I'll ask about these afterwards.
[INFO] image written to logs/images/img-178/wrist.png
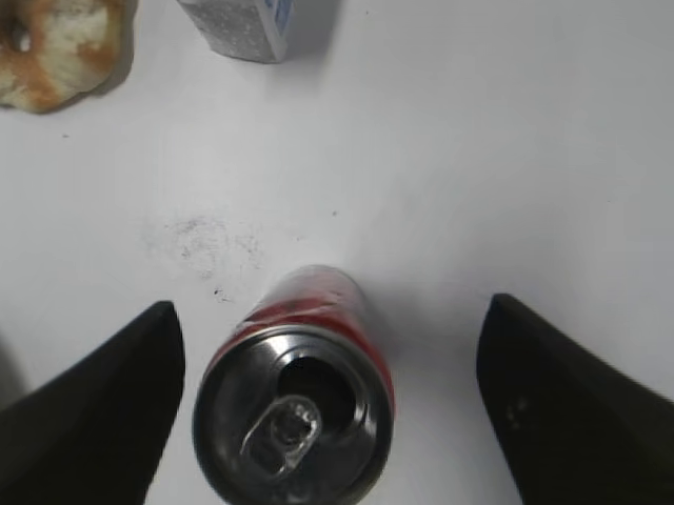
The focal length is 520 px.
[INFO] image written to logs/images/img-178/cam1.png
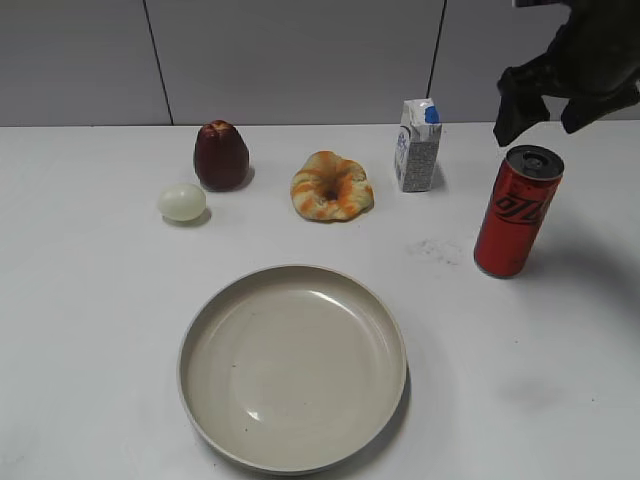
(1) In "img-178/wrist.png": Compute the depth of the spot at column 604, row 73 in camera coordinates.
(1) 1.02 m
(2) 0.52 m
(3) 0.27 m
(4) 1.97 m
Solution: 3
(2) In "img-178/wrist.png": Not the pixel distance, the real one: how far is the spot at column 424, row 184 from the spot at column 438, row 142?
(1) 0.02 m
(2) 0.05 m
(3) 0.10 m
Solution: 1
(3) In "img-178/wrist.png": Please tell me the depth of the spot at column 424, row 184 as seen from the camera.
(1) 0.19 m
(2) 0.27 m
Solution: 2
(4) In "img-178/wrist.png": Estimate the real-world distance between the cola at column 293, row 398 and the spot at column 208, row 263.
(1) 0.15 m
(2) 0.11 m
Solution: 1
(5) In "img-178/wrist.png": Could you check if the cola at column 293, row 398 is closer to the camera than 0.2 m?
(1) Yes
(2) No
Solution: 1
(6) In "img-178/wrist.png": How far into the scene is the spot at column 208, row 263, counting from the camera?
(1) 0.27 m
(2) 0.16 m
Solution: 1
